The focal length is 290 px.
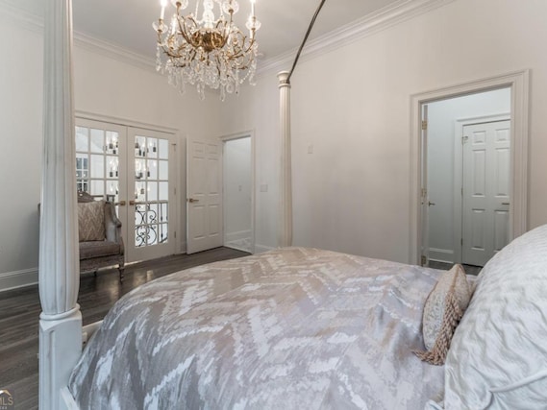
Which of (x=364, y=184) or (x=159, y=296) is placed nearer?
(x=159, y=296)

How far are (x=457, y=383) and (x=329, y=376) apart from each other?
0.25 m

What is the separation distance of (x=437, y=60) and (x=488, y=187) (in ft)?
6.52

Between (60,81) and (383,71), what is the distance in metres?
3.16

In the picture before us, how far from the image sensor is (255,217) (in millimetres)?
4581

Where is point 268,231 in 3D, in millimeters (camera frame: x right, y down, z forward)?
(-84, 415, 4411)

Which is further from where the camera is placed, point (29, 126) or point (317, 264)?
point (29, 126)

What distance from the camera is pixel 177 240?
14.8 feet

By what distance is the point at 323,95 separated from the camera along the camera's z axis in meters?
3.73

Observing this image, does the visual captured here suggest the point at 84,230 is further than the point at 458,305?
Yes

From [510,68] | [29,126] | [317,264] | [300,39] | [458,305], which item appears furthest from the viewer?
[300,39]

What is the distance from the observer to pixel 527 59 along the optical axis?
2468mm

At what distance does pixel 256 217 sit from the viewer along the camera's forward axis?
4577 mm

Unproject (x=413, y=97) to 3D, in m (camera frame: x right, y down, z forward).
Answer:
(1.45, -1.12, 3.05)

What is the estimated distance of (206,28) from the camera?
227 centimetres

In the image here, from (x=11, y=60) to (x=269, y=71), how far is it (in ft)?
10.2

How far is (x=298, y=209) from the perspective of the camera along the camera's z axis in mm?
4052

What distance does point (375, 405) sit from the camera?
0.59m

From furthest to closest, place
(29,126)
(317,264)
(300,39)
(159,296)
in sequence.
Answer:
1. (300,39)
2. (29,126)
3. (317,264)
4. (159,296)

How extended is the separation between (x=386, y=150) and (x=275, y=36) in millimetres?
1993

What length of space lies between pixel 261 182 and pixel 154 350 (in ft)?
12.3

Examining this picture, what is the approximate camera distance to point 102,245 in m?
3.08

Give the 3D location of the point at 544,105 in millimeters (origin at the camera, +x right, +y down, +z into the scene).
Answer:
(2176, -806, 2405)
